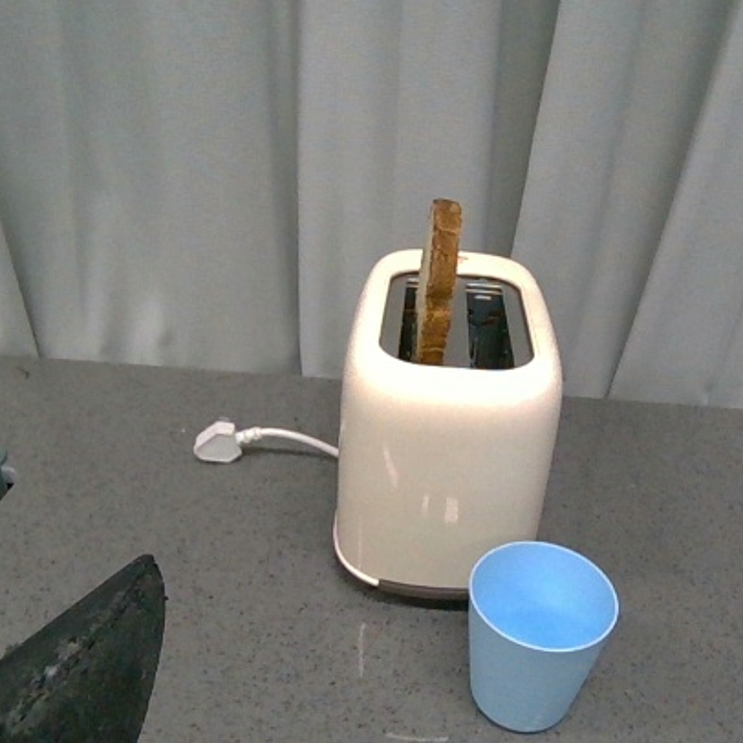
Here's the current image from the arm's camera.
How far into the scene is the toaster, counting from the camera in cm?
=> It's 40.6 centimeters away.
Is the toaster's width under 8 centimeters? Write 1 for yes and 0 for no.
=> 0
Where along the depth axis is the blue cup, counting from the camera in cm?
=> Its depth is about 42.7 centimeters.
